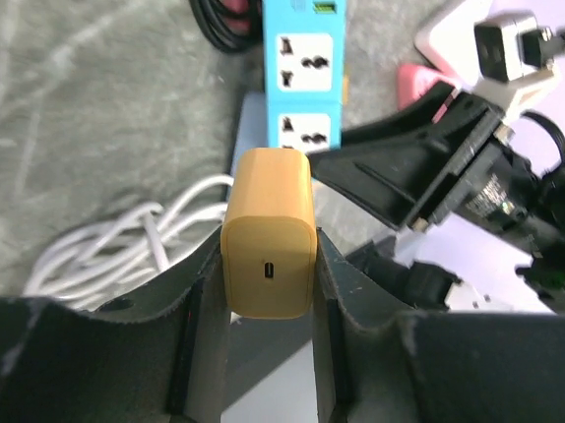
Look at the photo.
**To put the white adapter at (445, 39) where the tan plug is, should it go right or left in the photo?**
left

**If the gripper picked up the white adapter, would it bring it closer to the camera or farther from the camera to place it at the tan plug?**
closer

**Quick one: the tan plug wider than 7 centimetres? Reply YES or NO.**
NO

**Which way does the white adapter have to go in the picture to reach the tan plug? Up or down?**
down

